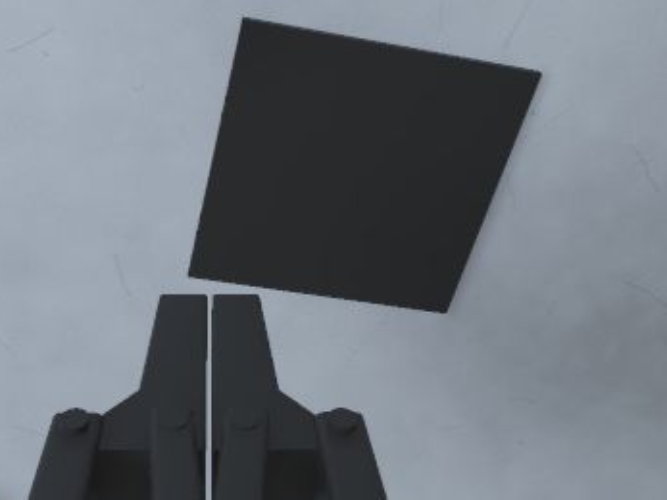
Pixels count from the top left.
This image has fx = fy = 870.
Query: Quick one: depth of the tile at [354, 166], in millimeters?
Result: 238 millimeters
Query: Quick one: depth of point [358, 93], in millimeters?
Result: 226 millimeters
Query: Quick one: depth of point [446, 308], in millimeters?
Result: 271 millimeters
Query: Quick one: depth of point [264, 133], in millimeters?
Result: 229 millimeters
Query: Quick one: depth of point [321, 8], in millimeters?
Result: 214 millimeters
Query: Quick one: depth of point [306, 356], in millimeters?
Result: 277 millimeters
